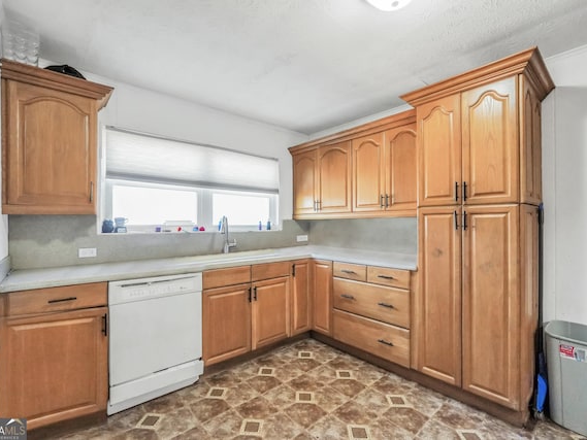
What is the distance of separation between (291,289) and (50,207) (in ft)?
6.85

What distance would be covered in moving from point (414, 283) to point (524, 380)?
864 millimetres

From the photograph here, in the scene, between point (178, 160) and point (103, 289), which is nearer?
point (103, 289)

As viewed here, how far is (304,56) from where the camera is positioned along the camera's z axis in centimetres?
212

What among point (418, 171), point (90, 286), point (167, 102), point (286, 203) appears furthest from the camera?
point (286, 203)

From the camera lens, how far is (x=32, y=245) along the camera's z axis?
6.88 feet

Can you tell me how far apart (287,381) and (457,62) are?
9.42ft

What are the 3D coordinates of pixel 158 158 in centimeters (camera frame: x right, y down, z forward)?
(-132, -60, 277)

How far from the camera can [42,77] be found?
1841 millimetres

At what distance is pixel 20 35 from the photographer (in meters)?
1.81

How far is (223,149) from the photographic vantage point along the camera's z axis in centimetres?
324

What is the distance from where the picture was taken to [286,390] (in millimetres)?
2216

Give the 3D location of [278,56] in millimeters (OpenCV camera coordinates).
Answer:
(-115, -1219, 2120)

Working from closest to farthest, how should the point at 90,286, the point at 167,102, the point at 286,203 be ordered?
the point at 90,286
the point at 167,102
the point at 286,203

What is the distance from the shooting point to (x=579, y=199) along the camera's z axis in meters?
2.03

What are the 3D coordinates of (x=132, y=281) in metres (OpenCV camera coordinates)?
(-1.11, 0.43, 1.96)

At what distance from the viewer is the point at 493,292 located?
190 centimetres

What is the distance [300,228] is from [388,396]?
227cm

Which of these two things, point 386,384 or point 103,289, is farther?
point 386,384

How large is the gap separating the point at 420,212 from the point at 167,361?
2235mm

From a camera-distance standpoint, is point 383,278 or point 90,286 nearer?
point 90,286

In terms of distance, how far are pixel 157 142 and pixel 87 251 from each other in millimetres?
1167

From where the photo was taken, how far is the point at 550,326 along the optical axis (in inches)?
79.5
